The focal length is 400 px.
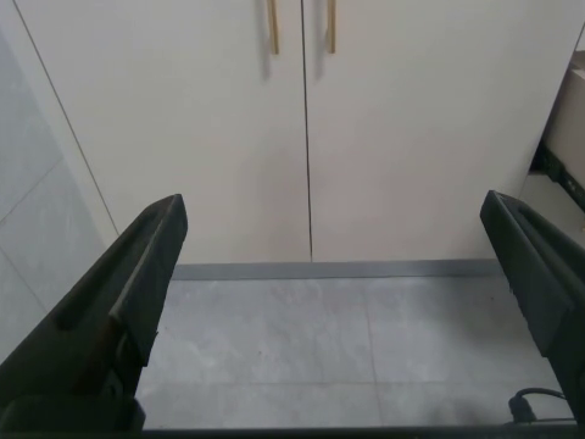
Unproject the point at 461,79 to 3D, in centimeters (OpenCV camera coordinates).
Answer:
(26.8, -22.2, 61.5)

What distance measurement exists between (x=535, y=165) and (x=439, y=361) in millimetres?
436

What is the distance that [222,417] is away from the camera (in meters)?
0.74

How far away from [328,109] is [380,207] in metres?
0.24

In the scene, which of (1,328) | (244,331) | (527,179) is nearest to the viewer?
(1,328)

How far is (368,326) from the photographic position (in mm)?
884

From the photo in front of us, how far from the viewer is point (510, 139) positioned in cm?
67.8

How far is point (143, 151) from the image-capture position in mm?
713

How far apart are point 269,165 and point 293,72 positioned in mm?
177

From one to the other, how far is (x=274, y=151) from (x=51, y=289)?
0.45m

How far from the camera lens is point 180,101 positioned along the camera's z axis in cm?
65.3

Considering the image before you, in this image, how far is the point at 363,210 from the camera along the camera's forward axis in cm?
79.9

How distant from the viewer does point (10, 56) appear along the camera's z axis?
598 millimetres

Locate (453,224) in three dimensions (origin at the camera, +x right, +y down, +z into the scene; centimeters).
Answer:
(34.0, 1.2, 81.5)

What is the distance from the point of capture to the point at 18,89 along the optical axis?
0.61 meters

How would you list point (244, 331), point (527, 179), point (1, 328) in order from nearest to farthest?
point (1, 328) < point (527, 179) < point (244, 331)

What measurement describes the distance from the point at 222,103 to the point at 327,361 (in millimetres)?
552

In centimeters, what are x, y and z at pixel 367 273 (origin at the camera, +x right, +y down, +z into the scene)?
(19.0, 13.7, 98.8)

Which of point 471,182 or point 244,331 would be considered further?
point 244,331

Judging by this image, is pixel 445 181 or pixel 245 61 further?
pixel 445 181

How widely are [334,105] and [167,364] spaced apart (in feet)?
2.05

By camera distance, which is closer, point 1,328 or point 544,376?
point 1,328

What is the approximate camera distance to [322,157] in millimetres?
720
